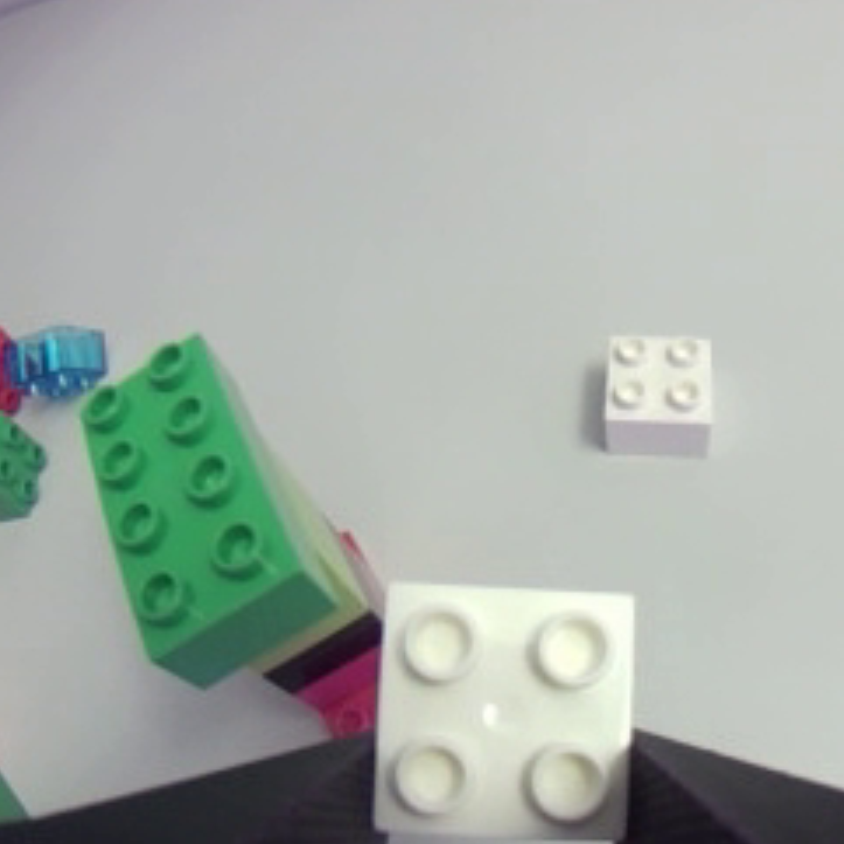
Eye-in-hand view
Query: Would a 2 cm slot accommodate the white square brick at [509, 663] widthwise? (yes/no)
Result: no
